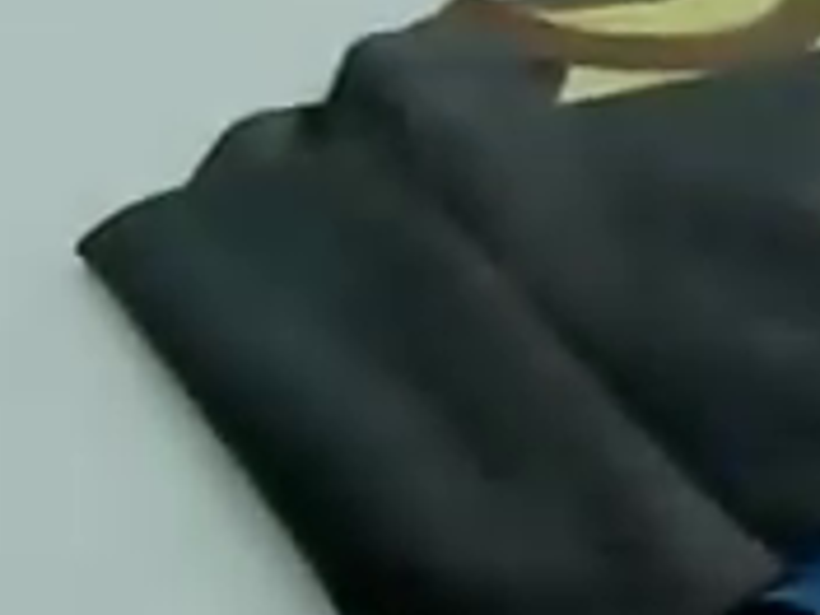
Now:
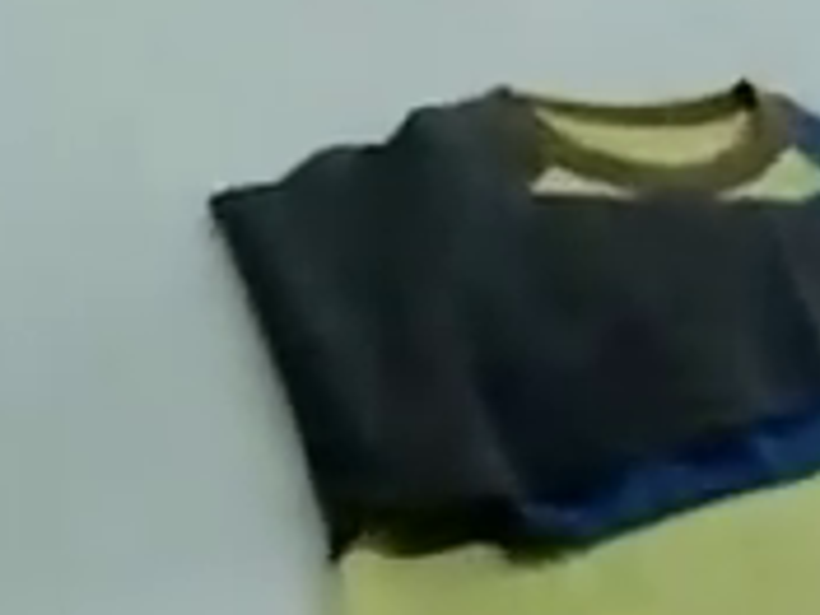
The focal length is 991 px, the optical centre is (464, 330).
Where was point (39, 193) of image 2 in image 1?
out of view
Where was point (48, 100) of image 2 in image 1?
out of view
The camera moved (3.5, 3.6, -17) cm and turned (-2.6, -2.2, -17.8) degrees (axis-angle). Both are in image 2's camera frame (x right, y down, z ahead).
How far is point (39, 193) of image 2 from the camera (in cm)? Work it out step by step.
Match in image 1: out of view, so can't triangulate
Estimated depth ≈ 34.0 cm
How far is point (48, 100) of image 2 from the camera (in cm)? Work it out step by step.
Match in image 1: out of view, so can't triangulate
Estimated depth ≈ 37.5 cm
